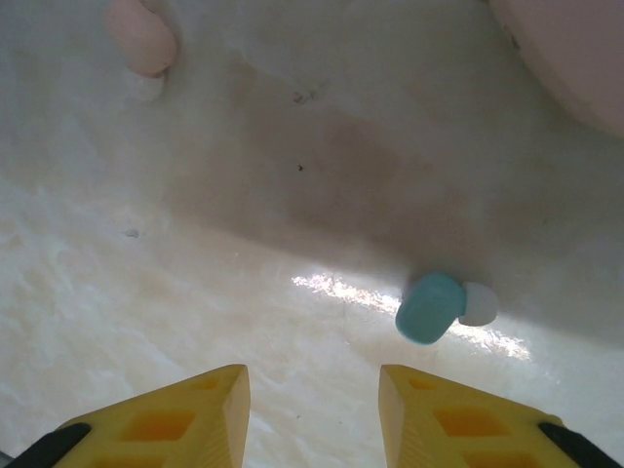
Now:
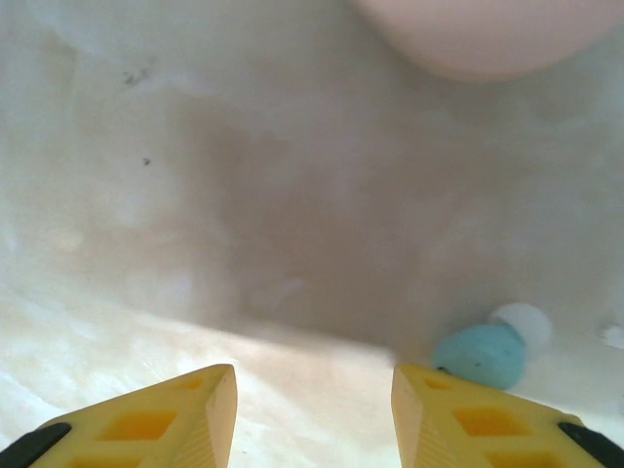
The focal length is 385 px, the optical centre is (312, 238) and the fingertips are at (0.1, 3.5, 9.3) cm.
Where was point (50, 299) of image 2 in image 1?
[190, 274]
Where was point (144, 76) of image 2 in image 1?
[312, 97]
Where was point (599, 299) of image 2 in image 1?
out of view
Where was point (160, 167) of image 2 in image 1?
[312, 174]
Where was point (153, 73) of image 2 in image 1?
[321, 95]
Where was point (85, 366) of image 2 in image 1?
[210, 332]
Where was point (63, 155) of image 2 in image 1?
[227, 155]
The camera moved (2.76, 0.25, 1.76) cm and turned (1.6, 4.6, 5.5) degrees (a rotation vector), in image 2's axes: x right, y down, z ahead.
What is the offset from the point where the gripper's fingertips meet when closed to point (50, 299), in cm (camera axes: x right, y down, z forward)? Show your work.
In image 1: (190, 274)
Lens distortion: small
Without the rotation = (190, 274) rotated by (-1.6, -4.6, -5.5) degrees = (159, 300)
Disparity in x = 159 - 50 = 109 px
Pixels from centre = 159 - 312 = -153 px
Depth = (focal length × move right - pixels from centre × move ahead) / disparity = (385 × 2.76 - (-153) × 1.76) / 109 = (1062.6 - (-269.28)) / 109 = 1331.88 / 109 = 12.2 cm
Right of the camera = (x - centre x) × depth / focal length = (50 - 312) × 12.2 / 385 = -8.3 cm
Down from the camera = (y - centre y) × depth / focal length = (299 - 238) × 12.2 / 385 = 1.9 cm
From the fingertips = (right, down, depth) - fingertips = (-8.3, 1.9, 12.2) - (0.1, 3.5, 9.3) = (-8.4, -1.6, 2.9) cm
Would the fingertips close on that exact spot? no
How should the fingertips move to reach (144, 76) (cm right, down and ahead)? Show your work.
In image 1: (312, 97)
Lens distortion: small
Without the rotation = (312, 97) rotated by (-1.6, -4.6, -5.5) degrees = (268, 111)
Disparity in x = 268 - 144 = 124 px
Pixels from centre = 268 - 312 = -44 px
Depth = (focal length × move right - pixels from centre × move ahead) / disparity = (385 × 2.76 - (-44) × 1.76) / 124 = (1062.6 - (-77.44)) / 124 = 1140.04 / 124 = 9.2 cm
Right of the camera = (x - centre x) × depth / focal length = (144 - 312) × 9.2 / 385 = -4.0 cm
Down from the camera = (y - centre y) × depth / focal length = (76 - 238) × 9.2 / 385 = -3.9 cm
From the fingertips = (right, down, depth) - fingertips = (-4.0, -3.9, 9.2) - (0.1, 3.5, 9.3) = (-4.1, -7.4, -0.1) cm
Would the fingertips close on that exact spot? no
